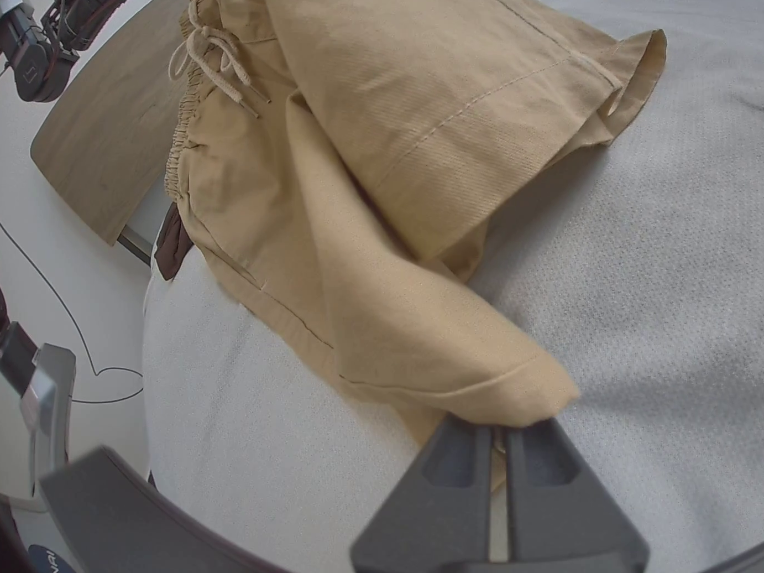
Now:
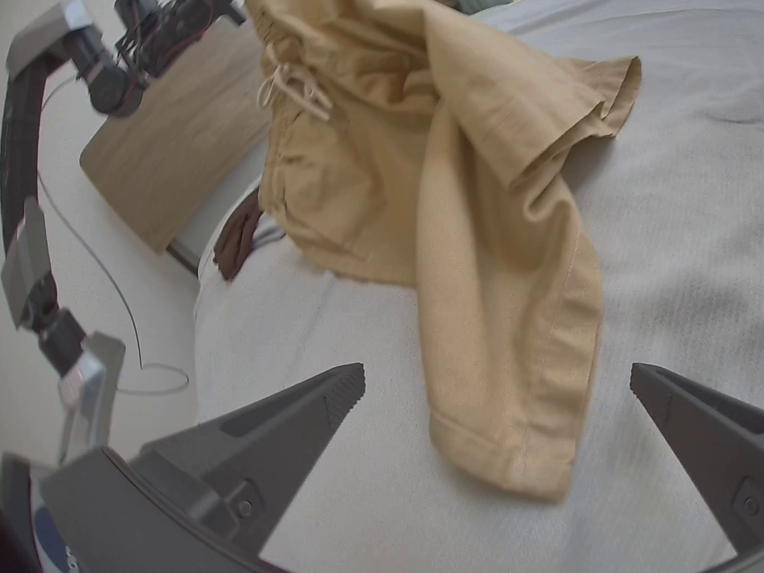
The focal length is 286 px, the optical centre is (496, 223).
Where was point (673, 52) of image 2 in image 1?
[682, 19]
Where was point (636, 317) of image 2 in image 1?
[650, 415]
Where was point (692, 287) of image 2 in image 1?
[733, 369]
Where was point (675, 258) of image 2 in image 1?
[711, 319]
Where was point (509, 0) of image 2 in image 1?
out of view
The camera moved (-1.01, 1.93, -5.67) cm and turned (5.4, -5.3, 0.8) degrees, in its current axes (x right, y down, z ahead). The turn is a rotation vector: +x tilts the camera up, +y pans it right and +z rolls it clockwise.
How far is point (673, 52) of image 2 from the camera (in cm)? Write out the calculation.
In image 1: (682, 19)
Lens distortion: too large to triangulate
Estimated depth ≈ 24.3 cm
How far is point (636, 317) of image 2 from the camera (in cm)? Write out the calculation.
In image 1: (650, 415)
Lens distortion: too large to triangulate
Estimated depth ≈ 11.3 cm
